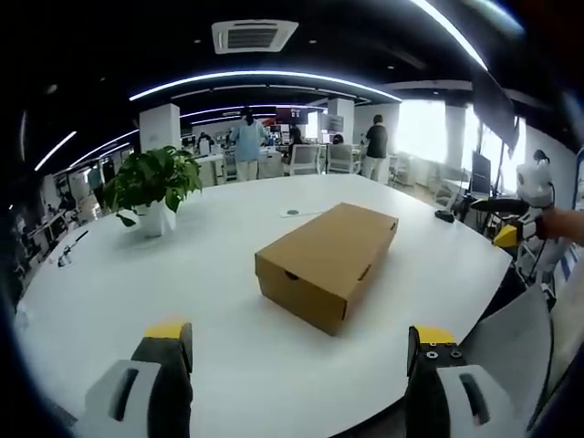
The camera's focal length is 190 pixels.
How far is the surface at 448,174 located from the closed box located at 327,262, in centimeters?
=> Somewhere around 463 centimeters.
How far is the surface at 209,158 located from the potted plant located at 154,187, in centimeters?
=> Somewhere around 296 centimeters.
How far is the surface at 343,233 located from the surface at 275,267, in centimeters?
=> Somewhere around 15 centimeters.
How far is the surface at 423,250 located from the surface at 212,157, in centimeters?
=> Somewhere around 351 centimeters.
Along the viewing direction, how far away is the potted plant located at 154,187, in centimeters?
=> Estimated at 42 centimeters.
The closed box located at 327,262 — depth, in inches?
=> I'd estimate 11 inches.
